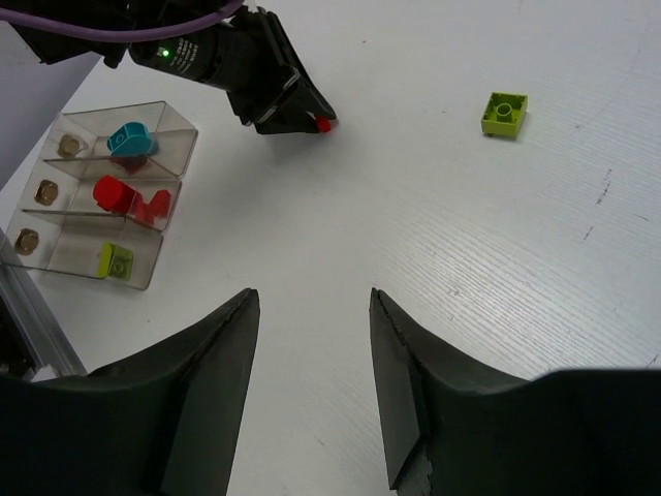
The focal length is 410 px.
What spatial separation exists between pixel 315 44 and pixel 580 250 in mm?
399

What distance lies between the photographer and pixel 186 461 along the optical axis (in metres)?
0.077

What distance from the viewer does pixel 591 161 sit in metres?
0.342

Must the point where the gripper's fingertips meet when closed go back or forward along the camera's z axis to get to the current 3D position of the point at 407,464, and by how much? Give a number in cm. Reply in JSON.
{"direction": "back", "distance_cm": 6.9}

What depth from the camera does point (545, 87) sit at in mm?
379

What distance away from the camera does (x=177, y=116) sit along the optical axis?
20.59 inches

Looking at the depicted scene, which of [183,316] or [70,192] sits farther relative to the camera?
[70,192]

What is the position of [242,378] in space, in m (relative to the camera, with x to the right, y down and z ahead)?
(-0.027, 0.038, 0.124)

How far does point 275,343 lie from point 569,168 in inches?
12.44

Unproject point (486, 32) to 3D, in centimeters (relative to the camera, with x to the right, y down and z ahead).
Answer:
(16.5, -23.4, 42.3)

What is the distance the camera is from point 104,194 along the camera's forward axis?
543mm

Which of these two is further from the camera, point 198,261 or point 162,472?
point 198,261

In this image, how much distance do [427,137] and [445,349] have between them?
1.173 feet

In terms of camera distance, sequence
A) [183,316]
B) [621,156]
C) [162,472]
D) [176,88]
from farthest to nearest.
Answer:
[176,88], [183,316], [621,156], [162,472]

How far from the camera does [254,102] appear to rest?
395mm

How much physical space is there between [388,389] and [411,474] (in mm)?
27

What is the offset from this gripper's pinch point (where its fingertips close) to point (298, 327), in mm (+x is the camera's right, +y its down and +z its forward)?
(-25, 56, 255)

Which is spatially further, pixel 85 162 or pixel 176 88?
pixel 176 88

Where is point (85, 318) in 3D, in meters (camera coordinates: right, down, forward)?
(-0.328, 0.086, 0.535)

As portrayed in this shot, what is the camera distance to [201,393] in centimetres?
8.6

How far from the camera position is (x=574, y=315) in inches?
12.26

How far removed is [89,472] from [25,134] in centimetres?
92.1

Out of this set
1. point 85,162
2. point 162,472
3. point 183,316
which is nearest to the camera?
point 162,472

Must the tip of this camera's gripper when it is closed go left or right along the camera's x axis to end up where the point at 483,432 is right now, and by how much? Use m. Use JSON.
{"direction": "right", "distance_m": 0.025}

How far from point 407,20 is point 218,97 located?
0.889 feet

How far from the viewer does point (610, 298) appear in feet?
1.002

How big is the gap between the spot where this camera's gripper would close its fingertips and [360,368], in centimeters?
23.6
